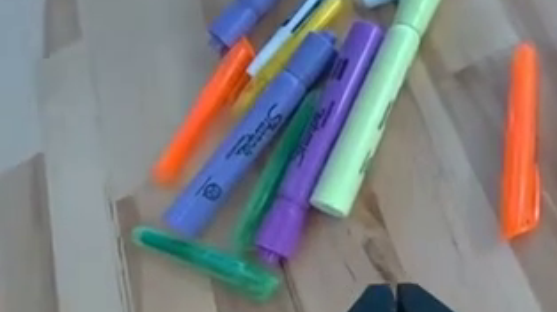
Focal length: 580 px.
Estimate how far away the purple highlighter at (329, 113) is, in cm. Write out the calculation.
True size ~ 12.0 cm
Opposite edges: (268, 261), (367, 22)
Size in the image = sqrt((367 - 268)**2 + (261 - 22)**2) = 259 px
Depth = focal length * true size / size in the image = 580 * 12.0 / 259 = 26.9 cm
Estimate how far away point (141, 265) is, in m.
0.289
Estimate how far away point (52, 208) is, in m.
0.323
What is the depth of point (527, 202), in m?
0.228
